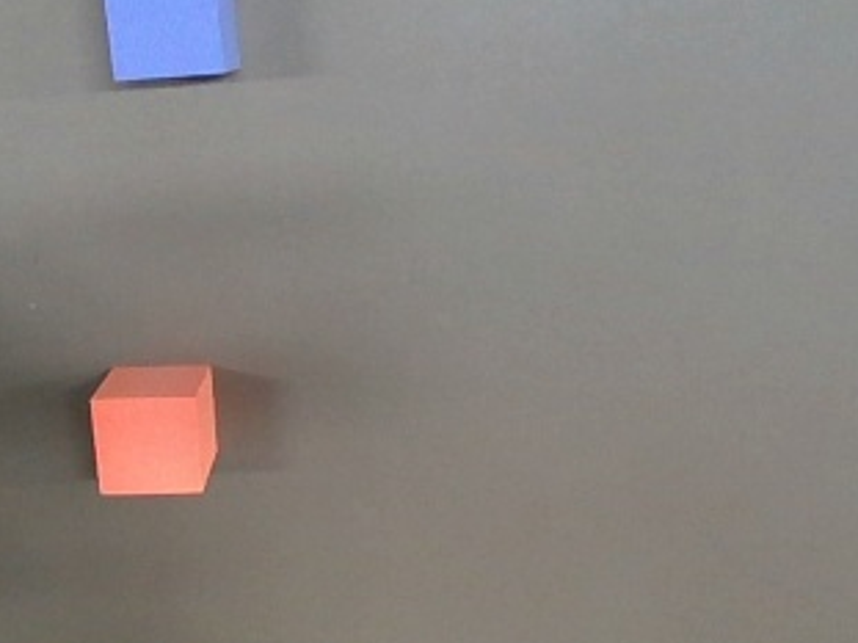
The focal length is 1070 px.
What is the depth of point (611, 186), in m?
0.633
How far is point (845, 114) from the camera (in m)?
0.619
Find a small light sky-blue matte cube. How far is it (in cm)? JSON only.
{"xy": [169, 9], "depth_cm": 56.6}
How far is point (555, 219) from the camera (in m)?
0.638
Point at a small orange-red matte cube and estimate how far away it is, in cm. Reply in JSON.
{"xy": [150, 409], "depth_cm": 61.4}
